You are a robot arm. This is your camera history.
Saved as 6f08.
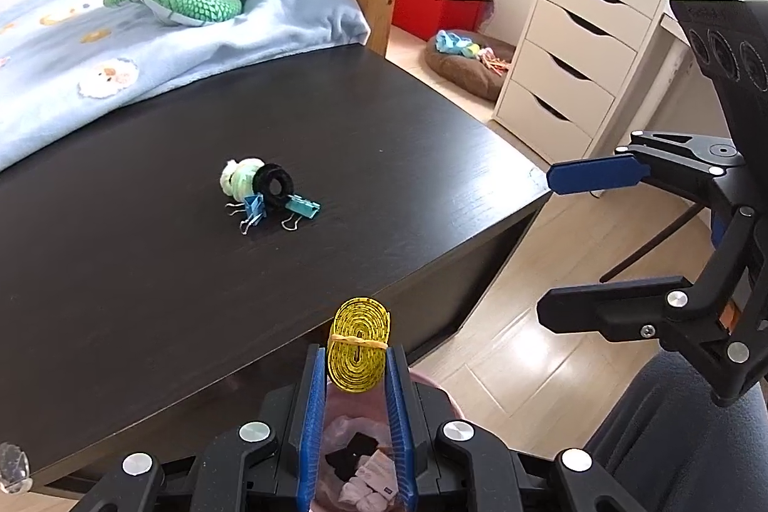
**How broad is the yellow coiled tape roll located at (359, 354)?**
Approximately 1.9 cm.

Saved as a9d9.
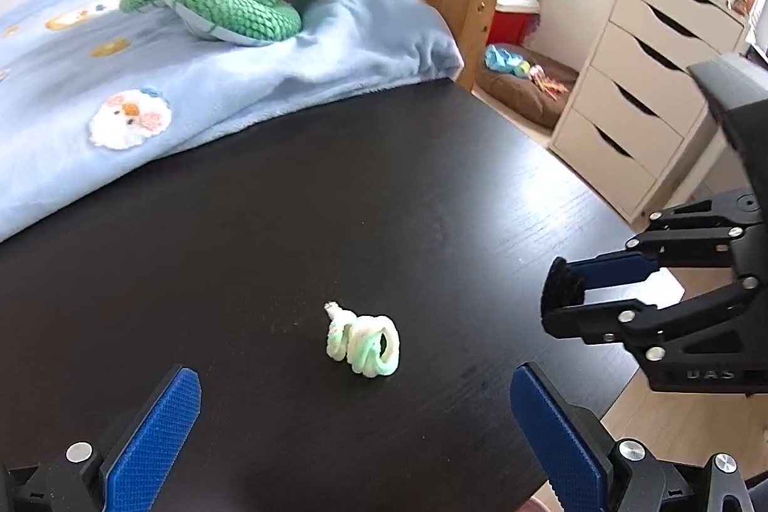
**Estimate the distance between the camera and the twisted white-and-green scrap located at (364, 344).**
Approximately 20.7 cm.

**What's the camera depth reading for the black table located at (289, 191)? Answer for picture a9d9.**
Approximately 30.8 cm.

